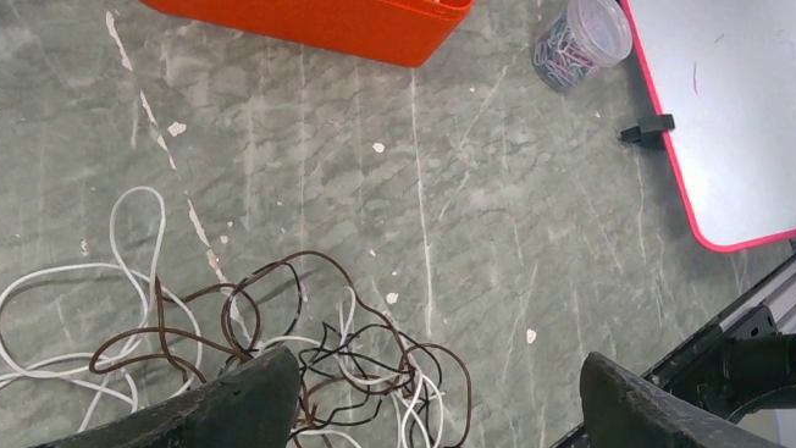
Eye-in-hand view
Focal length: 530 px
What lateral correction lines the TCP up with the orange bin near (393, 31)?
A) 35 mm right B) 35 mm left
B

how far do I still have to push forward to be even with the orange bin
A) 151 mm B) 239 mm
B

